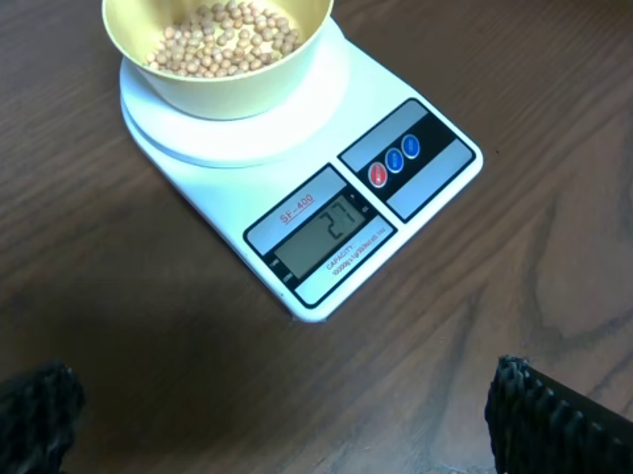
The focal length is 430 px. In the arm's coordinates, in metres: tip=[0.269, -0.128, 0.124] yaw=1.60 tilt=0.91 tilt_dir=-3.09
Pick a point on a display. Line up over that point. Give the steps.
Display: at (335, 223)
Where the gripper would land: (292, 420)
Gap right in the image ≈ 0.024 m
Gap up in the image ≈ 0.099 m
Image right, in the arm's axes = (cos(yaw), sin(yaw)) = (cos(1.60), sin(1.60)) = (-0.029, 1.000)
Image up, in the arm's axes = (-sin(yaw), cos(yaw)) = (-1.000, -0.029)
Move = gap right × image right + gap up × image up = 0.024 × (-0.029, 1.000) + 0.099 × (-1.000, -0.029) = (-0.100, 0.021) m
New position = tip + move = (0.269, -0.128) + (-0.100, 0.021) = (0.169, -0.107) m
Length of the move = √((-0.100)² + 0.021²) = 0.102 m
Lined up already (within 0.02 m)? 0.102 ≥ 0.02, so no
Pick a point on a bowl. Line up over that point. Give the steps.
Bowl: at (230, 98)
Where the gripper would land: (292, 420)
Gap right in the image ≈ -0.031 m
Gap up in the image ≈ 0.144 m
Image right, in the arm's axes = (cos(yaw), sin(yaw)) = (cos(1.60), sin(1.60)) = (-0.029, 1.000)
Image up, in the arm's axes = (-sin(yaw), cos(yaw)) = (-1.000, -0.029)
Move = gap right × image right + gap up × image up = -0.031 × (-0.029, 1.000) + 0.144 × (-1.000, -0.029) = (-0.143, -0.035) m
New position = tip + move = (0.269, -0.128) + (-0.143, -0.035) = (0.126, -0.163) m
Length of the move = √((-0.143)² + (-0.035)²) = 0.147 m
Lined up already (within 0.02 m)? 0.147 ≥ 0.02, so no
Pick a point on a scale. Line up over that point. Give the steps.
Scale: at (315, 179)
Where the gripper would land: (292, 420)
Gap right in the image ≈ 0.013 m
Gap up in the image ≈ 0.125 m
Image right, in the arm's axes = (cos(yaw), sin(yaw)) = (cos(1.60), sin(1.60)) = (-0.029, 1.000)
Image up, in the arm's axes = (-sin(yaw), cos(yaw)) = (-1.000, -0.029)
Move = gap right × image right + gap up × image up = 0.013 × (-0.029, 1.000) + 0.125 × (-1.000, -0.029) = (-0.125, 0.009) m
New position = tip + move = (0.269, -0.128) + (-0.125, 0.009) = (0.144, -0.119) m
Length of the move = √((-0.125)² + 0.009²) = 0.125 m
Lined up already (within 0.02 m)? 0.125 ≥ 0.02, so no
